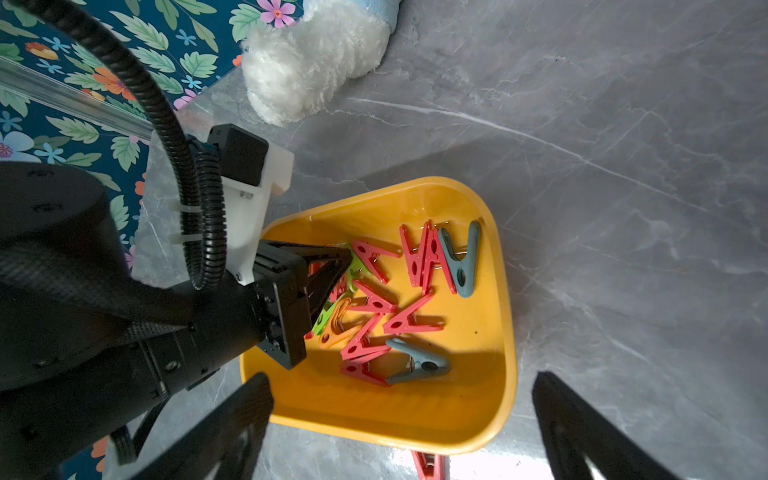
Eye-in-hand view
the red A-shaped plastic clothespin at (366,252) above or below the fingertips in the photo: Above.
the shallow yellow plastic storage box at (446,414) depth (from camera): 18.6 cm.
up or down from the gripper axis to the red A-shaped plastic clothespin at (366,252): Down.
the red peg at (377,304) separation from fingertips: 16.2 cm.
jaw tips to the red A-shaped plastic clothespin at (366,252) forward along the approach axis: 17.0 cm.
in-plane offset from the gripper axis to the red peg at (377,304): 1.6 cm to the left, then 8.2 cm down.
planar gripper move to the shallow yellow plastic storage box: 3.6 cm to the right, then 9.9 cm down.
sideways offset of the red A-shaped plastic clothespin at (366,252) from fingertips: 2.8 cm to the left.
